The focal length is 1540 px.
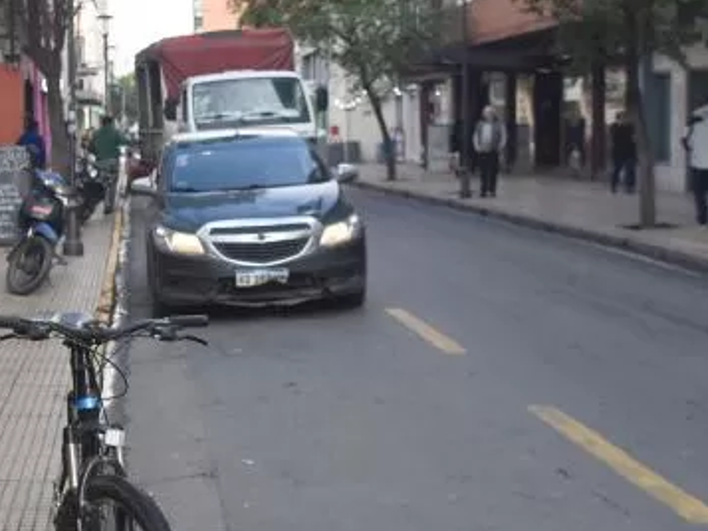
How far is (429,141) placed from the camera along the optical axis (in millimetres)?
55486

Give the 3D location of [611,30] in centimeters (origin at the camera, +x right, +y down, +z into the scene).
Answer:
(376, -347, 2325)

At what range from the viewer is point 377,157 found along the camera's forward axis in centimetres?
6759

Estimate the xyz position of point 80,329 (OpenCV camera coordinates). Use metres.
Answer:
(-0.78, 0.19, 4.34)

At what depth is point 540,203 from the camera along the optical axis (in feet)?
96.3

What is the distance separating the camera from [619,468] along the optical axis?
25.6 feet

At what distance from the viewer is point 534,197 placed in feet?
103

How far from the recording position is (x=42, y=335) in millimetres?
4488

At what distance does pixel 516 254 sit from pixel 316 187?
6130 mm

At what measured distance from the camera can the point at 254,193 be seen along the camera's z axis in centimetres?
1396

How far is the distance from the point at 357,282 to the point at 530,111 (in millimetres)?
34333

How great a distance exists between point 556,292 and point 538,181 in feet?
78.2

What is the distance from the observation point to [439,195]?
33796 mm

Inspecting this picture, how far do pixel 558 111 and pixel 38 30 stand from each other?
22074mm

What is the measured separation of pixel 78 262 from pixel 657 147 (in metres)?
19.2

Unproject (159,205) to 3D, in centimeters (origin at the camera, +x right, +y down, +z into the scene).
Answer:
(-180, -56, 1418)

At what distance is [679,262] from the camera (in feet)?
62.2

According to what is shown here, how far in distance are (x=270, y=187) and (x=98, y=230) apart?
33.7 ft
